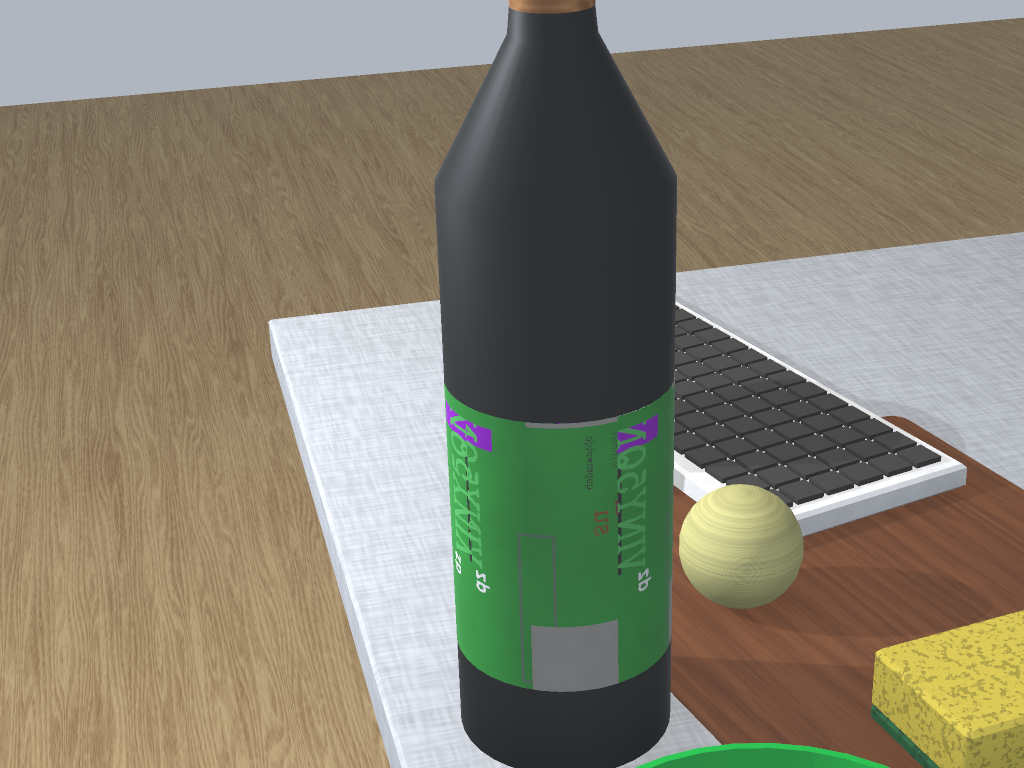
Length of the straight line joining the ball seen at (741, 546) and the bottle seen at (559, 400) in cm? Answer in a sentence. The distance is about 17.8cm.
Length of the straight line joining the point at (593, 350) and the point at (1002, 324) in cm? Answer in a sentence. The distance is about 56.0cm.
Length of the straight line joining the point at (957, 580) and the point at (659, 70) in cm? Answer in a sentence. The distance is about 439.1cm.
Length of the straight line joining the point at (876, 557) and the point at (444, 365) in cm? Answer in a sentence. The distance is about 28.5cm.
